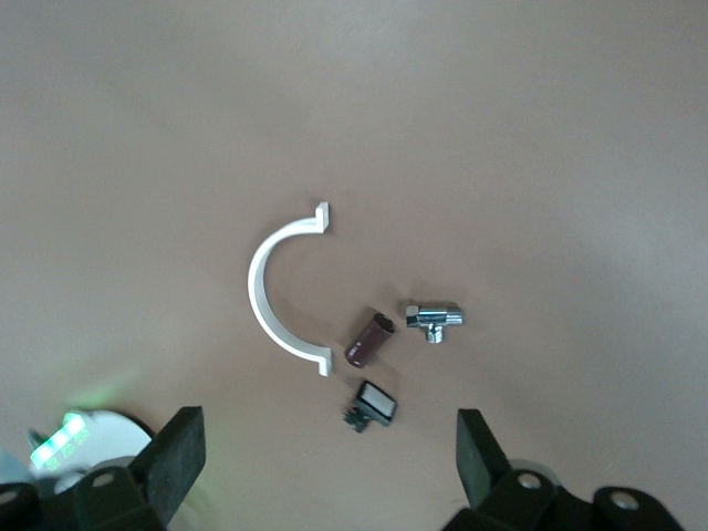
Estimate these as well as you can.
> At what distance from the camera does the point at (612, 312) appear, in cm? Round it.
~43 cm.
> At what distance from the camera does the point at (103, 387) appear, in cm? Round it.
~62 cm.
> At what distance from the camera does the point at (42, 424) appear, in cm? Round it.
~67 cm.
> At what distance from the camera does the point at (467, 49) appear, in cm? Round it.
~38 cm.
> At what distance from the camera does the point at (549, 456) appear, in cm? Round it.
~50 cm.
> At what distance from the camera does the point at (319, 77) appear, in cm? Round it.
~42 cm.
